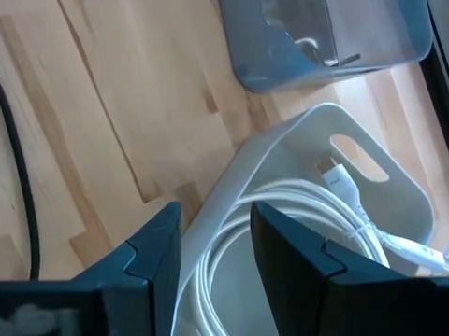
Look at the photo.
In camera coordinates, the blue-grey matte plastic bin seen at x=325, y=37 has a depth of 0.301 m.
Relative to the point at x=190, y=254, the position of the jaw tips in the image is higher.
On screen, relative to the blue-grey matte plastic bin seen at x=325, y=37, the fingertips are lower.
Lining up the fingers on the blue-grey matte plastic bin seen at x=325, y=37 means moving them 0.118 m to the right and 0.070 m up.
